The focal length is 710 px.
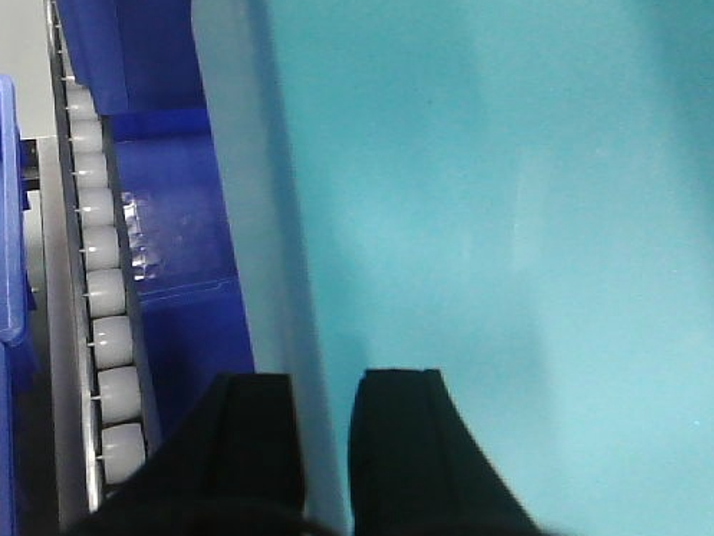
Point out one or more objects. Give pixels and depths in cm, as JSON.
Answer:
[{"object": "roller track", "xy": [95, 292], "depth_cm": 46.2}]

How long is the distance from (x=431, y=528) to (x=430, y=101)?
0.526 feet

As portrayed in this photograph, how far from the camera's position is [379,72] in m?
0.215

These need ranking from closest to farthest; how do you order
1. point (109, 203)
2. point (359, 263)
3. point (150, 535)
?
point (150, 535), point (359, 263), point (109, 203)

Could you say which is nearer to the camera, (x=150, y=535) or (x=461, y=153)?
(x=150, y=535)

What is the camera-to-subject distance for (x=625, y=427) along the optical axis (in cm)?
21.5

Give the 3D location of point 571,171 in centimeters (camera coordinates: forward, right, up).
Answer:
(22.0, 6.5, 3.0)

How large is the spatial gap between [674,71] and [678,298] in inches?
2.86

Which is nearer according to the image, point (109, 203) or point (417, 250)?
point (417, 250)

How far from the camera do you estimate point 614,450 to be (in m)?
0.213

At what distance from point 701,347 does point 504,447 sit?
0.069 m

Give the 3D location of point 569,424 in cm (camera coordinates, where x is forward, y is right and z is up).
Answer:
(21.3, 6.1, -4.5)

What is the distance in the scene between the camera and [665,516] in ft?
0.700

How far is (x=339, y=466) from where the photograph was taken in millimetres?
105

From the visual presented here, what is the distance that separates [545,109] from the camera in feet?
0.721

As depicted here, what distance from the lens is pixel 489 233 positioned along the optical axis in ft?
0.706

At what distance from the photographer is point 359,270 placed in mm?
211
